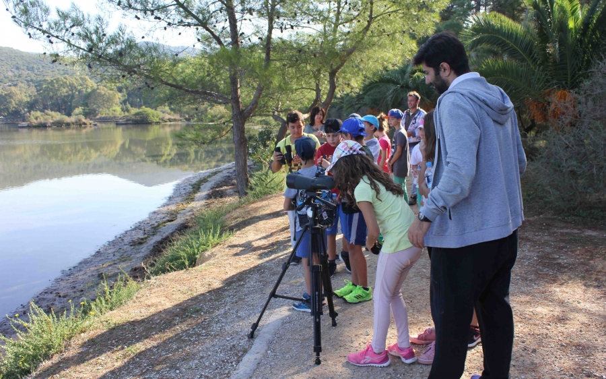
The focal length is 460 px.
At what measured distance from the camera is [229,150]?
3809 cm

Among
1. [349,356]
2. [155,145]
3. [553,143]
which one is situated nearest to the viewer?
[349,356]

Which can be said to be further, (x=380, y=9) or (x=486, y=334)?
(x=380, y=9)

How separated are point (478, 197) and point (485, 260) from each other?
11.4 inches

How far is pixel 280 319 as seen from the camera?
411cm

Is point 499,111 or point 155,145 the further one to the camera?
point 155,145

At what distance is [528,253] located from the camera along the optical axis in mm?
5211

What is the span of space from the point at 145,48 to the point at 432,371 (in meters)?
9.65

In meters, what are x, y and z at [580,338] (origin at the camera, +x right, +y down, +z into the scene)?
(1.95, 1.04, 3.22)

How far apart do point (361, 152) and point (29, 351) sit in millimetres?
3968

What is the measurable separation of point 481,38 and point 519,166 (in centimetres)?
730

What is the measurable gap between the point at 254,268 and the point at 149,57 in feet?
20.7

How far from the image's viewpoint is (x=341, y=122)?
194 inches

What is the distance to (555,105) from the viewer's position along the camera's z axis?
7137 millimetres

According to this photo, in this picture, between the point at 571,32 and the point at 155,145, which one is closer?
the point at 571,32

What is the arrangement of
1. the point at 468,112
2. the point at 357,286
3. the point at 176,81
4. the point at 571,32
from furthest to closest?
the point at 176,81, the point at 571,32, the point at 357,286, the point at 468,112

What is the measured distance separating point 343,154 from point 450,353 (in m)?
1.42

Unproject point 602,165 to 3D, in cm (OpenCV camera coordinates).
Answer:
(379, -30, 581)

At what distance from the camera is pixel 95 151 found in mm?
33906

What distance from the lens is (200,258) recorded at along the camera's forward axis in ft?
24.5

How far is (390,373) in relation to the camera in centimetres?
294

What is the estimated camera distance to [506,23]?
8.56 meters

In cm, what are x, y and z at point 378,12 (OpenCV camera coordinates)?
(196, -456, 1188)
